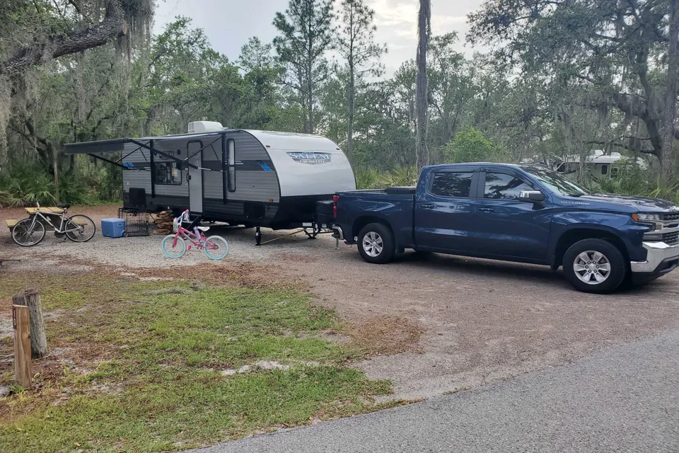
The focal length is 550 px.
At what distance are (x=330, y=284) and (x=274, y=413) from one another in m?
4.23

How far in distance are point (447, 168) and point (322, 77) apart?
27.0 m

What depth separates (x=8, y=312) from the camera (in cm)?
638

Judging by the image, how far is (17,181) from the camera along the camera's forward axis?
20.4m

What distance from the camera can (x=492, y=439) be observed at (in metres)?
3.41

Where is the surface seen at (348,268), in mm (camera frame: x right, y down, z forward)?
(152, 722, 9406)

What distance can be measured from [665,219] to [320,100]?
40.6 metres

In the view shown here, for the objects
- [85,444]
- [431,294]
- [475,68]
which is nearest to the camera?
[85,444]

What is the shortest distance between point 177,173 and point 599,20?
13133mm

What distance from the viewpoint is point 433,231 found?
904cm

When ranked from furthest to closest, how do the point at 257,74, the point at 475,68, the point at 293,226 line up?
the point at 475,68 → the point at 257,74 → the point at 293,226

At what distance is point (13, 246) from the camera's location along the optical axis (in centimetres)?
1169

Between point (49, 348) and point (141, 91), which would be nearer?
point (49, 348)

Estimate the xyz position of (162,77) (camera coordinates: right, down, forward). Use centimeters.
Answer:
(-938, -788, 2905)

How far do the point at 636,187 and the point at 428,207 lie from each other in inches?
281

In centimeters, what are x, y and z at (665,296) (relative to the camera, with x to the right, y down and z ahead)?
(427, 91, 718)

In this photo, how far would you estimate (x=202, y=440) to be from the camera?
11.2 ft

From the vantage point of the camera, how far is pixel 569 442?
3365 mm

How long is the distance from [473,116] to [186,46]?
22.8m

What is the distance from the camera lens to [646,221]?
7062 mm

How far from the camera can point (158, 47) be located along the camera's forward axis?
28.2m

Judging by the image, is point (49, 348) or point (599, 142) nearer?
point (49, 348)
